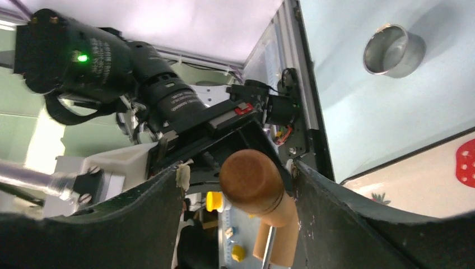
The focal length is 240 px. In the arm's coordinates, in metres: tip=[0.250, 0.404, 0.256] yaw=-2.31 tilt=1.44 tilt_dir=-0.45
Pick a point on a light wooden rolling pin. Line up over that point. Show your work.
Light wooden rolling pin: pixel (251, 183)
Going straight down, the gripper lands at: (455, 187)
Gap right in the image: about 0.035 m (measured parallel to the ground, though from here the point appears left of the landing spot)
Gap up in the image: about -0.019 m
Image right, in the arm's axes = (cos(yaw), sin(yaw)) = (cos(-2.31), sin(-2.31)) = (-0.674, -0.739)
Image up, in the arm's axes = (-sin(yaw), cos(yaw)) = (0.739, -0.674)
Move = gap right * image right + gap up * image up = 0.035 * (-0.674, -0.739) + (-0.019) * (0.739, -0.674) = (-0.038, -0.013) m
Target = tip + move = (0.250, 0.404) + (-0.038, -0.013) = (0.212, 0.391) m
Distance to move = sqrt((-0.038)^2 + (-0.013)^2) = 0.040 m
Lined up already (within 0.02 m)? 0.040 >= 0.02, so no
